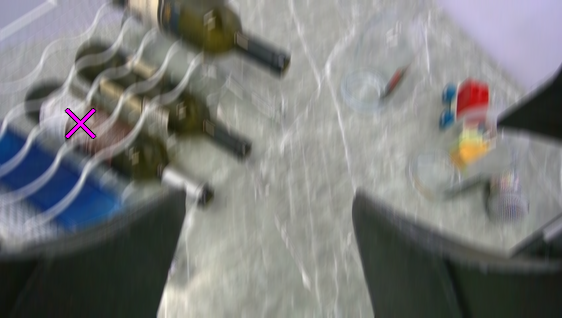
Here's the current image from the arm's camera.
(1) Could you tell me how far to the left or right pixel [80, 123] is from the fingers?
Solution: 10.2 inches to the left, roughly.
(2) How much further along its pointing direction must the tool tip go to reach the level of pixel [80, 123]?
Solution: About 7.5 inches.
